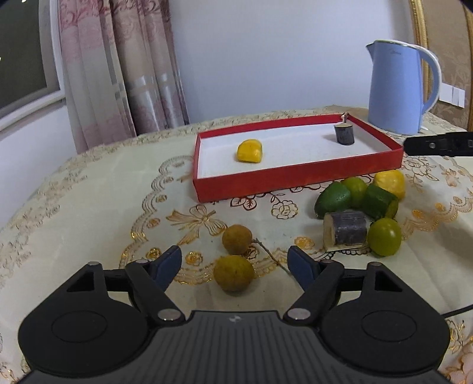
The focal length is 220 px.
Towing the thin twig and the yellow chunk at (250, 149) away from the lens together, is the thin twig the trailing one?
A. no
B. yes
B
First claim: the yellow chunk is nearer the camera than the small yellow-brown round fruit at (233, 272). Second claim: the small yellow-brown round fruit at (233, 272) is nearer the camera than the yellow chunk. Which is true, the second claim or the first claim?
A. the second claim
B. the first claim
A
